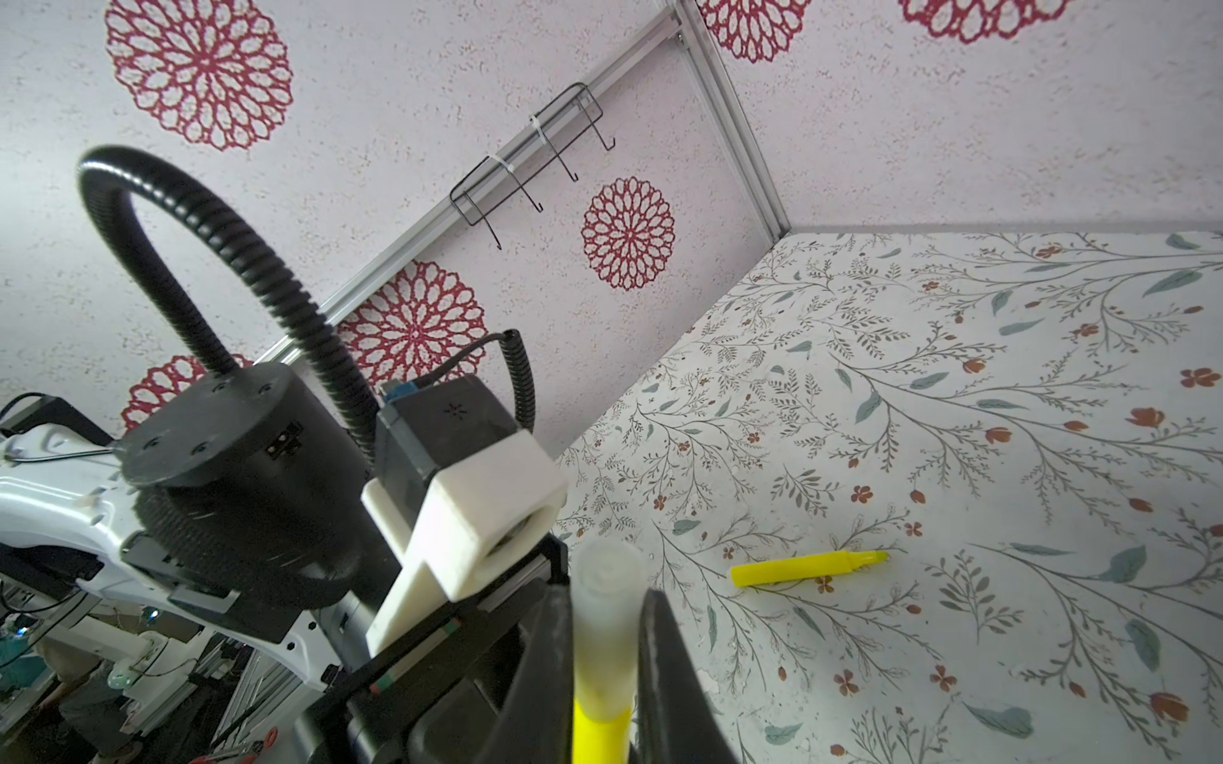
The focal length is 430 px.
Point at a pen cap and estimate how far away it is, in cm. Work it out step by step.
Pixel: (609, 563)
Edges: (574, 630), (637, 630)
Size in pixels = 637 - 574 = 63 px
True size ≈ 1.2 cm
Depth = focal length * true size / size in pixels = 430 * 1.2 / 63 = 8.2 cm
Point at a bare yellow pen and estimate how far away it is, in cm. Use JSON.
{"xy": [834, 563], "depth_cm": 33.1}
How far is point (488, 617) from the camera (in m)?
0.143
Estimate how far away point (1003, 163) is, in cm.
46.2
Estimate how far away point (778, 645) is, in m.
0.324
